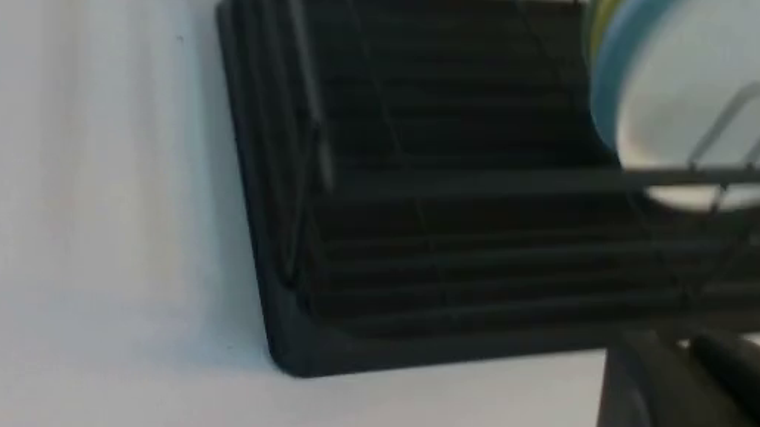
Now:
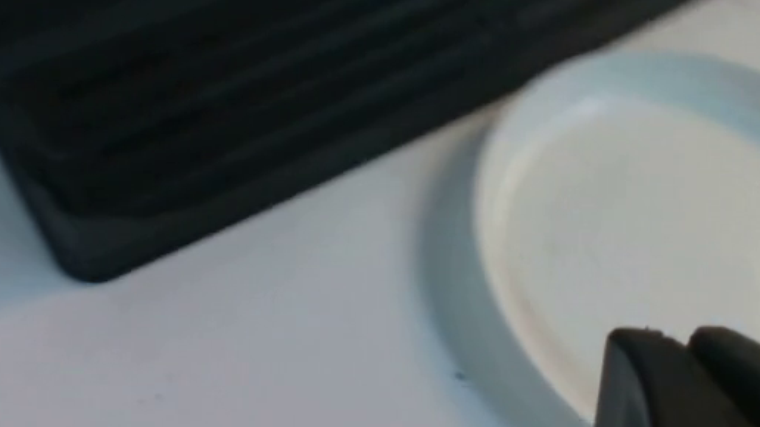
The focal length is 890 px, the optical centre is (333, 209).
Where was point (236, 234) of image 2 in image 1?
[419, 378]
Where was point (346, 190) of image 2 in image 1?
[519, 372]
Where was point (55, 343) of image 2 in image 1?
[257, 417]
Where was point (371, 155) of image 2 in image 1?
[548, 349]
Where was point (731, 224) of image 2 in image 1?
out of view
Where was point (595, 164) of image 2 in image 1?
hidden
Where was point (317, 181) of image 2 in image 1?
[497, 356]
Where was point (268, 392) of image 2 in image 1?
out of view
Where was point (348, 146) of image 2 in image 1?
[530, 335]
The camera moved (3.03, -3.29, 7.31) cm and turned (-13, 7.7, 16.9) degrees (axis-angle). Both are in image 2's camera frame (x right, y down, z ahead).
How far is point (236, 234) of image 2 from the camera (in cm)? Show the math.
Match in image 1: (419, 378)
Lens distortion: small
With the camera's turn undone = (419, 378) rotated by (13, -7.7, -16.9) degrees = (315, 162)
Shift in x = 315 - 236 = 79 px
Pixels from centre = 315 - 333 = -18 px
Depth = (focal length · move right - pixels from centre · move ahead) / shift = (890 · 3.03 - (-18) · 7.31) / 79 = (2696.7 - (-131.58)) / 79 = 2828.28 / 79 = 35.8 cm
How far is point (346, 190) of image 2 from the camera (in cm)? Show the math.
Match in image 1: (519, 372)
Lens distortion: small
With the camera's turn undone = (519, 372) rotated by (13, -7.7, -16.9) degrees = (406, 128)
Shift in y = 128 - 190 = -62 px
Pixels from centre = 128 - 209 = -81 px
Depth = (focal length · move down - pixels from centre · move ahead) / shift = (890 · (-3.29) - (-81) · 7.31) / (-62) = (-2928.1 - (-592.11)) / (-62) = -2335.99 / (-62) = 37.7 cm
